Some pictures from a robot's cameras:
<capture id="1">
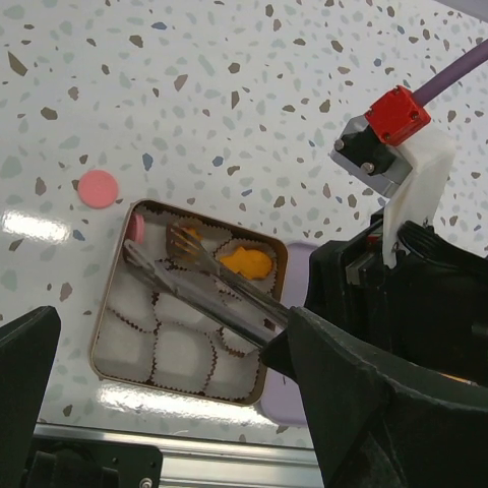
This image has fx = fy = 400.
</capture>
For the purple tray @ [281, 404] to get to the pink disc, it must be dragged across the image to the left.
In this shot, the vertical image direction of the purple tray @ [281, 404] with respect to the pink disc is down.
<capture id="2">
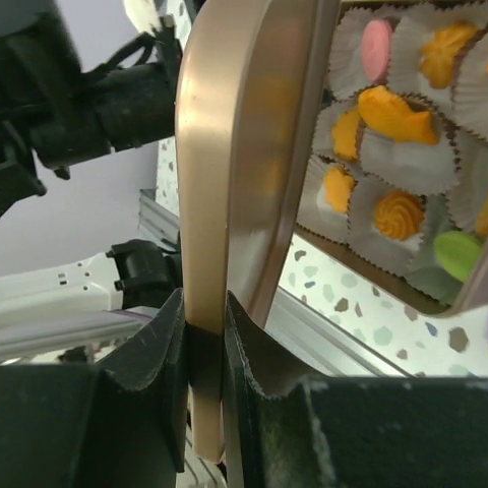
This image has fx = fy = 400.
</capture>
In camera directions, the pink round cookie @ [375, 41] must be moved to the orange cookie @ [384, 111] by 0 centimeters right, 6 centimeters down and 1 centimeter back.
